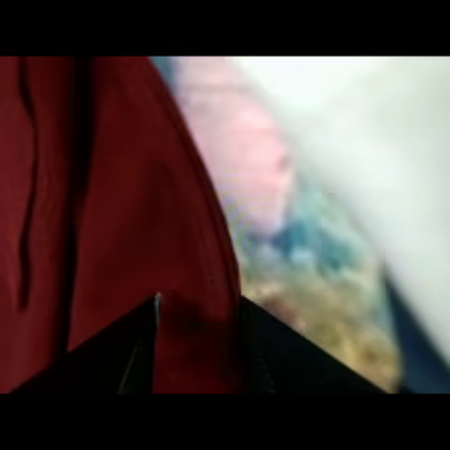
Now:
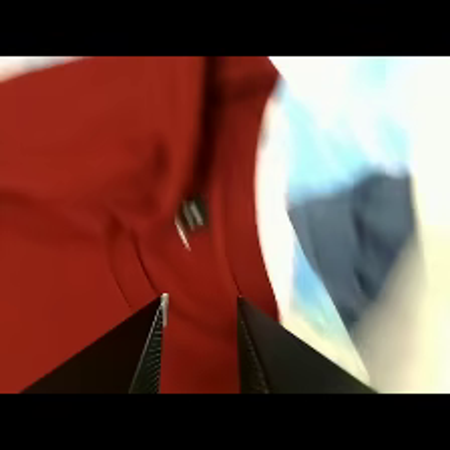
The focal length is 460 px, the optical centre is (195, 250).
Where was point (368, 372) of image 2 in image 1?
[379, 263]
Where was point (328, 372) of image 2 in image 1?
on the gripper
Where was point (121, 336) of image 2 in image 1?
on the gripper
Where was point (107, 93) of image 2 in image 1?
out of view
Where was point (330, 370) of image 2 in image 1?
on the gripper
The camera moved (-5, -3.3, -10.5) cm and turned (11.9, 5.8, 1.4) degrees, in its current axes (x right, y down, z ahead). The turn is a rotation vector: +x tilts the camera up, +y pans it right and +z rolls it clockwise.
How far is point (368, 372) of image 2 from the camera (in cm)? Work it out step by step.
In image 1: (379, 263)
Lens distortion: small
Corrected for the turn = (379, 263) rotated by (-11.9, -5.8, -1.4) degrees = (332, 355)
Parallax in x = 332 - 368 = -36 px
Pixels from centre = 332 - 195 = 137 px
Depth = (focal length × move right - pixels from centre × move ahead) / parallax = (460 × (-5) - 137 × (-10.5)) / (-36) = (-2300 - (-1438.5)) / (-36) = -861.5 / (-36) = 23.9 cm
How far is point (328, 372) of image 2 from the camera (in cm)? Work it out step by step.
In image 1: it moves with the camera, so can't triangulate
Estimated depth ≈ 13.1 cm
